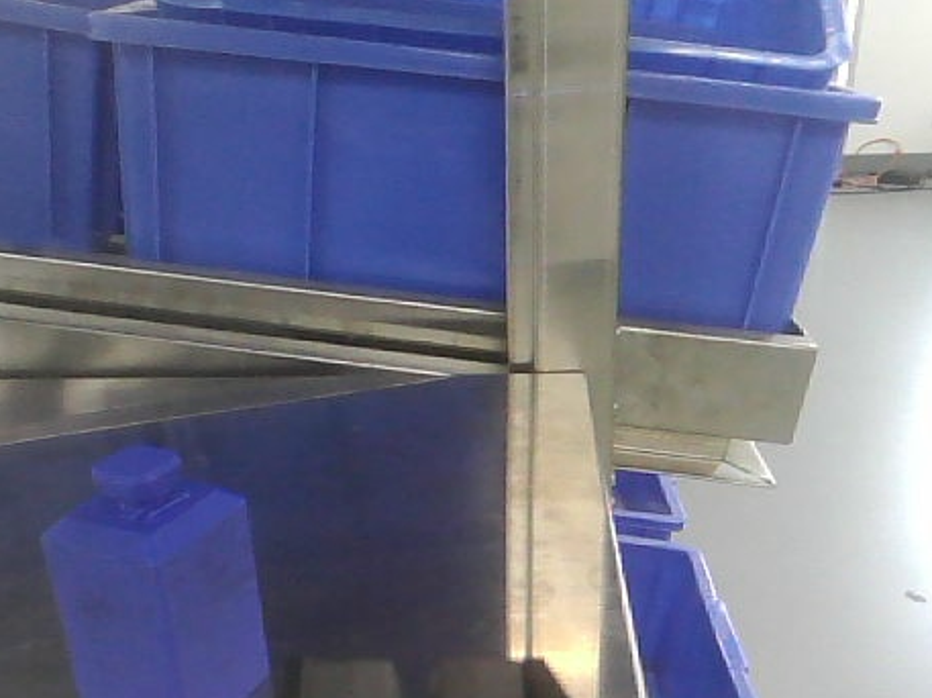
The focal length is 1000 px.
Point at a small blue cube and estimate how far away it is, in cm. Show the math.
Position in the image: (153, 560)
Edge pixels: (63, 614), (256, 582)
Size in pixels = sqrt((256 - 63)**2 + (614 - 582)**2) = 196 px
Real size ~ 5.9 cm
Distance from the camera = focal length * real size / size in pixels = 1000 * 5.9 / 196 = 30.1 cm
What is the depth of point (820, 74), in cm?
58.9
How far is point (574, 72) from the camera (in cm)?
53.0
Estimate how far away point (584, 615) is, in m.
0.377
